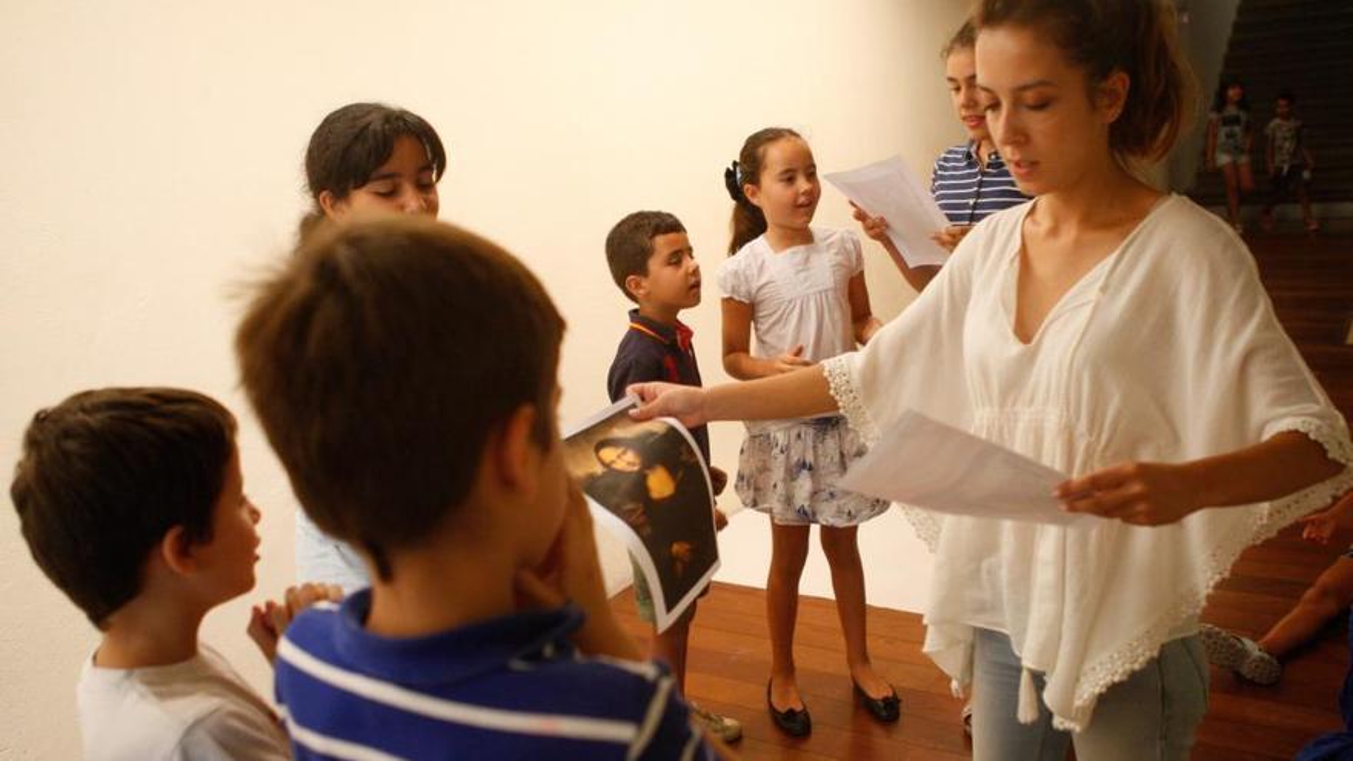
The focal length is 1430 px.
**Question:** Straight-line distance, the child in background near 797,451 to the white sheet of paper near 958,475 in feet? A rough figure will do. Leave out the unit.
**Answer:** 4

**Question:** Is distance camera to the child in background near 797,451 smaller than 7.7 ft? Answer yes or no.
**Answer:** no

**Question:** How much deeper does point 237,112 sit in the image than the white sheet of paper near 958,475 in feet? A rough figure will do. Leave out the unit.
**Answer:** 4

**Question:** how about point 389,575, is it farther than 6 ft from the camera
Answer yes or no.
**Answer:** no

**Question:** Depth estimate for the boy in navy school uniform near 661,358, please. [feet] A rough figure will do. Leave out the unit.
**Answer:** 9

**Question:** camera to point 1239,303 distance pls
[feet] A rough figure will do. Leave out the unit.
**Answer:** 6

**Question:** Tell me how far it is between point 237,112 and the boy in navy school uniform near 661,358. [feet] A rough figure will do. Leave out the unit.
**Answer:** 3

